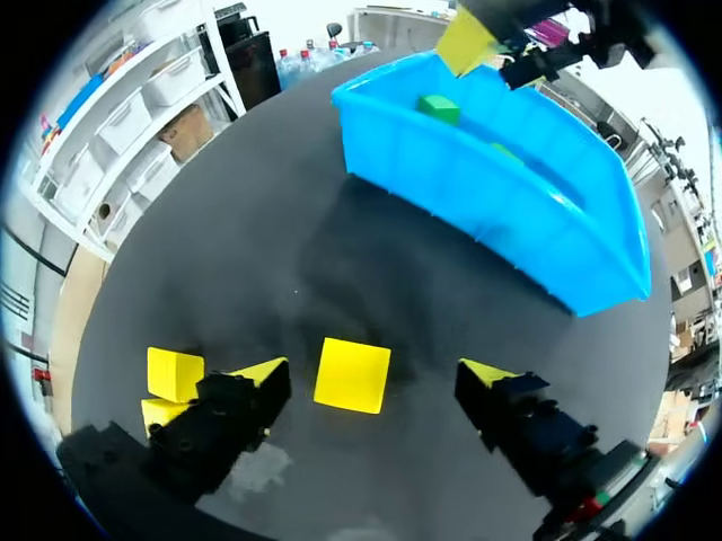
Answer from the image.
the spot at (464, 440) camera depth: 11.0 centimetres
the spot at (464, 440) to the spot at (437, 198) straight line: 15.1 centimetres
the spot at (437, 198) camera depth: 14.0 centimetres
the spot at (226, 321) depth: 13.2 centimetres
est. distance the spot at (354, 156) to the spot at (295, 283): 9.4 centimetres
